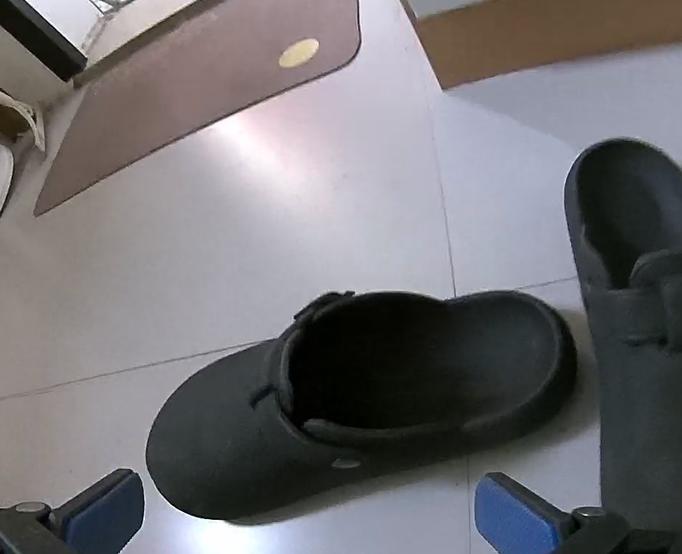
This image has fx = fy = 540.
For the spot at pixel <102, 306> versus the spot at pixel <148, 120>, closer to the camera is the spot at pixel <102, 306>.
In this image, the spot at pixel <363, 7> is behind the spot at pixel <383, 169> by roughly 16.8 cm.
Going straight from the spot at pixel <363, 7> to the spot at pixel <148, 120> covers 34.1 cm.
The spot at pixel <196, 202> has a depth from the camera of 56.8 cm.
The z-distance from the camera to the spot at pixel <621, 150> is 33.1 cm.
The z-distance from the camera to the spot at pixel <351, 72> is 57.0 cm.
